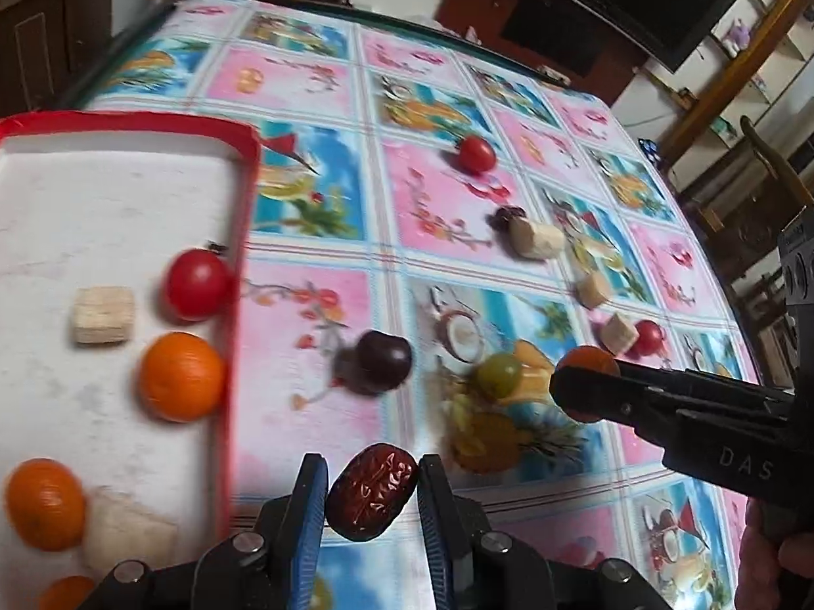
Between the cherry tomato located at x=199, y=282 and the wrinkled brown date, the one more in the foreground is the wrinkled brown date.
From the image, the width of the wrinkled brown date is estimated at 2.1 cm.
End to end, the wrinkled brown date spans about 3.2 cm.
